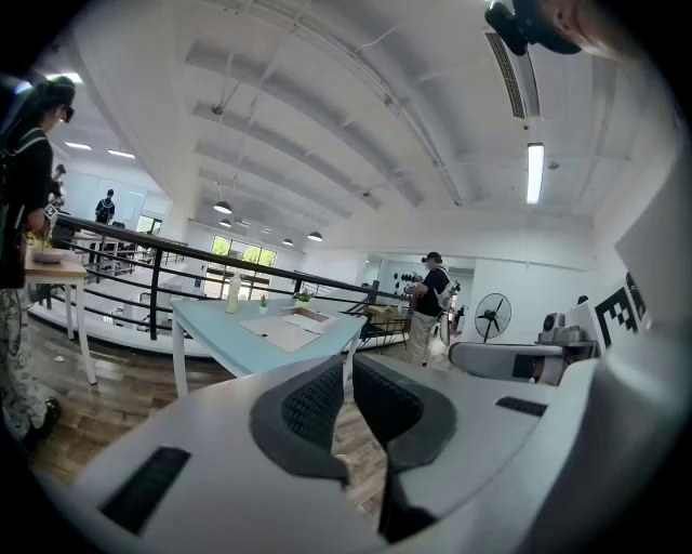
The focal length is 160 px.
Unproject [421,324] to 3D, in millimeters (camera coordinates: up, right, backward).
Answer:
(-622, 981, -1980)

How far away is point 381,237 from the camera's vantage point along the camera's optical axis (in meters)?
4.83

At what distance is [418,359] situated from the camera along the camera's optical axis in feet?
6.32

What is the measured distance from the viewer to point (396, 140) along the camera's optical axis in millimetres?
2350

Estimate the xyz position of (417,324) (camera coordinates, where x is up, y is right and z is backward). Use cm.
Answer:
(-63.1, 95.2, -201.6)

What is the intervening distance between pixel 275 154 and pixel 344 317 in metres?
4.24

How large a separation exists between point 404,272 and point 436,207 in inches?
110.92

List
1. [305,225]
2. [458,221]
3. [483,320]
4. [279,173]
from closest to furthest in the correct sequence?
1. [483,320]
2. [458,221]
3. [279,173]
4. [305,225]

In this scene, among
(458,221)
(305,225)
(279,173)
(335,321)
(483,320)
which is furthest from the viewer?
(305,225)

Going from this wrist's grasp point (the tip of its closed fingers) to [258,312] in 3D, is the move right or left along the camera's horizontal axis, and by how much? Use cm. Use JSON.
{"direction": "left", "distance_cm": 53.9}

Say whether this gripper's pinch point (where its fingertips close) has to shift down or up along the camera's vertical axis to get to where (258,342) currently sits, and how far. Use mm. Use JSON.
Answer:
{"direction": "down", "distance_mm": 203}

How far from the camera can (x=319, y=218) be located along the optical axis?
6272mm

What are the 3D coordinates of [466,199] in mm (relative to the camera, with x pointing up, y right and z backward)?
(1774, 2794, -3090)

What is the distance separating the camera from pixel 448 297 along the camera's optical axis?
1798 millimetres

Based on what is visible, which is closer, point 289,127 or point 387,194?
point 289,127

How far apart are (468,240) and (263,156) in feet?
17.62

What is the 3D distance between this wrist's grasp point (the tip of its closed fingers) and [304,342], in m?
0.65

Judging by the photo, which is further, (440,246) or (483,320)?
(440,246)

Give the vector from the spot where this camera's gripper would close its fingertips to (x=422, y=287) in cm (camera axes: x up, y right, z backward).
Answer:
(-8.8, 97.8, -188.7)

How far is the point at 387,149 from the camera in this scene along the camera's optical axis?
264.6 cm

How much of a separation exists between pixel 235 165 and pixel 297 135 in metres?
2.13

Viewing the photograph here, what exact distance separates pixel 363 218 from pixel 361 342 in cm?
428.4

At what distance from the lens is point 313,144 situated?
9.707 ft

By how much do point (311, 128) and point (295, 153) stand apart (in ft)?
2.82

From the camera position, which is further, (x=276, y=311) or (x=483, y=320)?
(x=483, y=320)

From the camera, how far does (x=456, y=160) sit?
2206 millimetres

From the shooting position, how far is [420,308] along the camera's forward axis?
6.711ft
